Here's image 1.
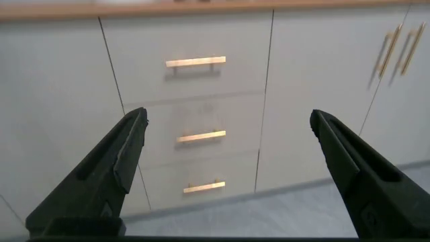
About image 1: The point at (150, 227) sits 827 mm from the camera.
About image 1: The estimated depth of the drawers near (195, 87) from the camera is 613 mm.
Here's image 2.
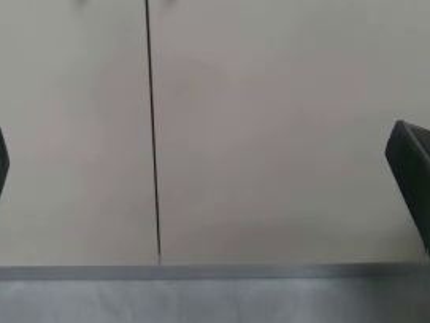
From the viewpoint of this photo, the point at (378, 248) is 740 mm away.
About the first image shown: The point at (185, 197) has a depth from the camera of 847 mm.
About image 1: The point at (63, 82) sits 532 mm from the camera.
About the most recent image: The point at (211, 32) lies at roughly 491 mm from the camera.
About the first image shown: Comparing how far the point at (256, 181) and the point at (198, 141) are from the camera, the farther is the point at (256, 181).
